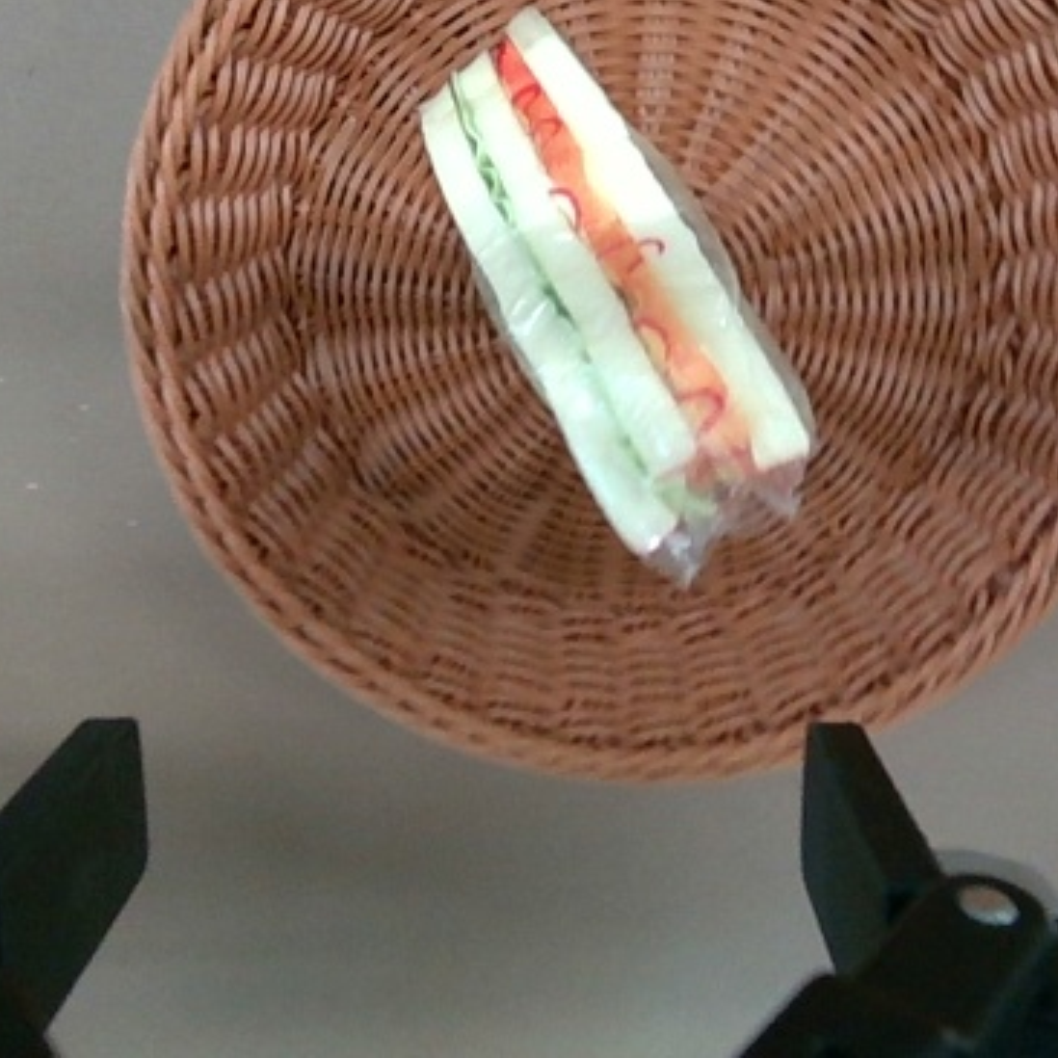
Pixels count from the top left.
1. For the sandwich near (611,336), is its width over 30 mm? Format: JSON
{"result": true}
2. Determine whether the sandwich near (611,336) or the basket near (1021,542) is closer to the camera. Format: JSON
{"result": "sandwich"}
